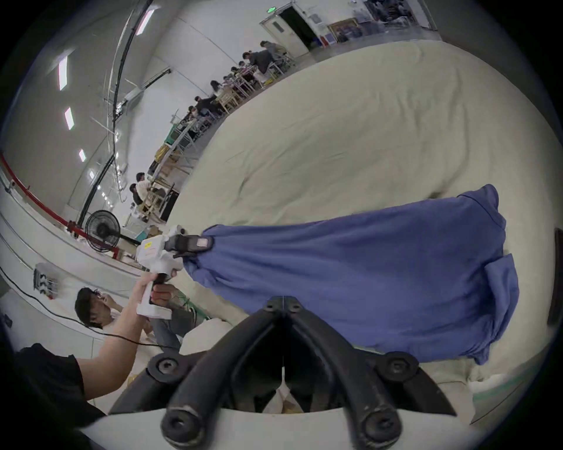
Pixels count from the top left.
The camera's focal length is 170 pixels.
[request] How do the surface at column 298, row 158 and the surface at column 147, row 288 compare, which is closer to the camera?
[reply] The nearer one is the surface at column 147, row 288.
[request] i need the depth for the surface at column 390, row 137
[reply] That's 24.9 cm.
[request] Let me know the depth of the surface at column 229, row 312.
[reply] Depth: 31.9 cm.
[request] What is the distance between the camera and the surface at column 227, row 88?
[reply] Close to 380.7 cm.
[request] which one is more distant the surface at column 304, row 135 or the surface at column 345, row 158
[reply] The surface at column 304, row 135, I'd say.
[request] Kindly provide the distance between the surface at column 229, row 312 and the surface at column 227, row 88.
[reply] roughly 579.2 cm
